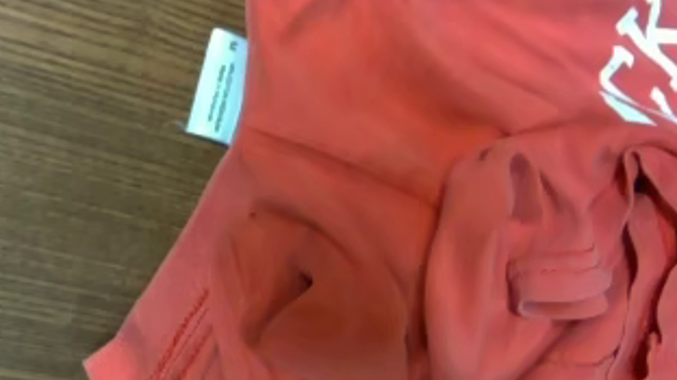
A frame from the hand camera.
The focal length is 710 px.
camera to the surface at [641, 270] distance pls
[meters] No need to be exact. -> The camera is 0.27 m from the surface at [641, 270].
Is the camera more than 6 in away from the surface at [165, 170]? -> Yes
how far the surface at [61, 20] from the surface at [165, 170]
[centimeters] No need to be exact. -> I'd say 5 cm.
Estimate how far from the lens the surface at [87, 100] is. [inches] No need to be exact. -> 8 in or so.
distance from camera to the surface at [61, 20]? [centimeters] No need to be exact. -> 19 cm or so.
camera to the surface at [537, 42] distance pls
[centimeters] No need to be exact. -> The camera is 26 cm from the surface at [537, 42].
